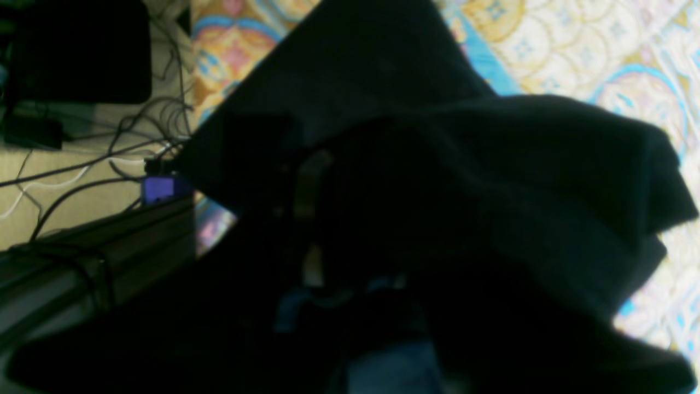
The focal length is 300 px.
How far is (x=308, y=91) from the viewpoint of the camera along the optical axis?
15.9cm

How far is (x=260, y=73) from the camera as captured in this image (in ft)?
0.551

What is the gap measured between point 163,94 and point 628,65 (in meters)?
0.985

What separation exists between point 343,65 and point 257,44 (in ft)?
0.170

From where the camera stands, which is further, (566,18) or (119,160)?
(119,160)

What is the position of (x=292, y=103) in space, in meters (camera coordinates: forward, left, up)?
(0.158, 0.030, 0.049)

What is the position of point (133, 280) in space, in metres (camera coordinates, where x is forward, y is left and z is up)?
(0.194, 0.141, -0.054)

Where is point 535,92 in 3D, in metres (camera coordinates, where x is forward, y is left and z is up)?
(0.186, -0.116, 0.065)

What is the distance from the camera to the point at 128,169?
0.872m

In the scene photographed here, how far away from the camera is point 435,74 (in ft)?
0.569

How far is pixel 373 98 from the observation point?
16.3cm

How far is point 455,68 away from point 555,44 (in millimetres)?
65

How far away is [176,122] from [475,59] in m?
0.897

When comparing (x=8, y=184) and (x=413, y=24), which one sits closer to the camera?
(x=413, y=24)

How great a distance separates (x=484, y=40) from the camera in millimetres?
179

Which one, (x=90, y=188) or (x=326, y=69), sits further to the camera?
(x=90, y=188)

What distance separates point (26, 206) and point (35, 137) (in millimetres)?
221

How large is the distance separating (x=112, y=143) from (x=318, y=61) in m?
0.969

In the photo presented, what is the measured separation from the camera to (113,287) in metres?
0.182

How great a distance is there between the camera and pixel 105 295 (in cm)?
17.7

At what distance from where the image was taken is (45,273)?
0.493 ft
